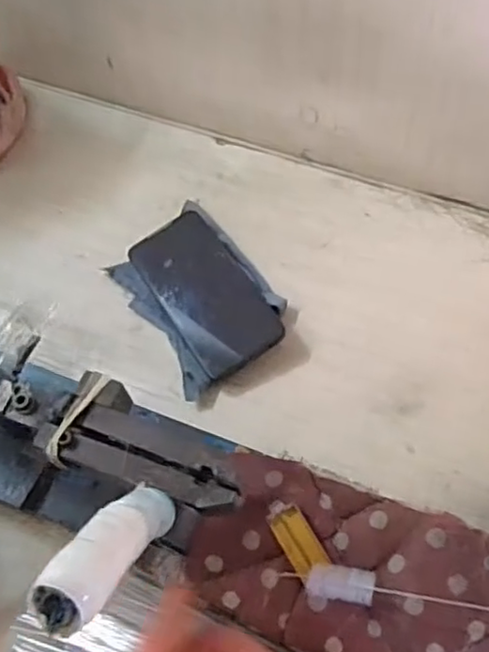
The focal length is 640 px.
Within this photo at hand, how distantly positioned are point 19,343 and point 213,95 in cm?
37.2

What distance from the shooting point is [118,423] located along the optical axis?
38.7 centimetres

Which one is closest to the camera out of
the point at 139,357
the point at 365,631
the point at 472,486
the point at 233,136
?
the point at 365,631

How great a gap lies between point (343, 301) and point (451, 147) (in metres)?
0.173

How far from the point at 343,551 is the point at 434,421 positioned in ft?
0.507

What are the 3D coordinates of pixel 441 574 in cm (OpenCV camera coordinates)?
(12.7, 15.9, 40.0)

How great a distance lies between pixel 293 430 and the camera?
0.530m

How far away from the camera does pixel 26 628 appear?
1.564ft

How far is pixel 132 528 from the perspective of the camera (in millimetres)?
275

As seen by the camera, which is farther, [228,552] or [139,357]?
[139,357]

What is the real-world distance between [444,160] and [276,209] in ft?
0.546

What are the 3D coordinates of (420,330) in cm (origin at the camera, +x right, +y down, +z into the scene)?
(15.8, 0.4, 55.8)

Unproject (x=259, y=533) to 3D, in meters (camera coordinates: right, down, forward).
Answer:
(0.011, 0.141, 0.433)

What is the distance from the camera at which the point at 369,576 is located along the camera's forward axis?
39.3 cm

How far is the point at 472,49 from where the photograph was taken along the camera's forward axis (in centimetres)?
48.5

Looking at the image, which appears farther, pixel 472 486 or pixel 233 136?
pixel 233 136

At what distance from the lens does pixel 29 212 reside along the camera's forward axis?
64.8 cm

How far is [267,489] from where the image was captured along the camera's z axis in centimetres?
44.2

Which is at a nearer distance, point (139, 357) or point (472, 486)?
point (472, 486)

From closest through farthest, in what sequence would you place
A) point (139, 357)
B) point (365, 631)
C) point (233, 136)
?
point (365, 631) → point (139, 357) → point (233, 136)

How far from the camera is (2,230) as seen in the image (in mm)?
640

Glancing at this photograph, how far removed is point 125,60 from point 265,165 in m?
0.179

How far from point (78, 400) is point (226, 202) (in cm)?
32.8
